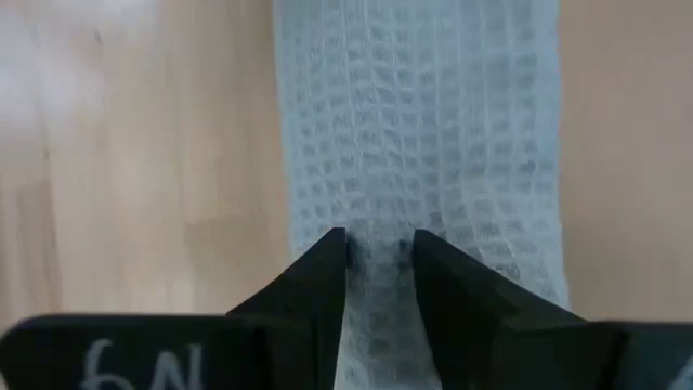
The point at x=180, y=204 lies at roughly 17.6 centimetres from the camera.
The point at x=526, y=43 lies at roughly 11.4 centimetres from the camera.
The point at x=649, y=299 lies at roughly 11.4 centimetres from the camera.
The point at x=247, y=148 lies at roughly 16.5 centimetres from the camera.
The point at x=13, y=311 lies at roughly 21.2 centimetres from the camera.
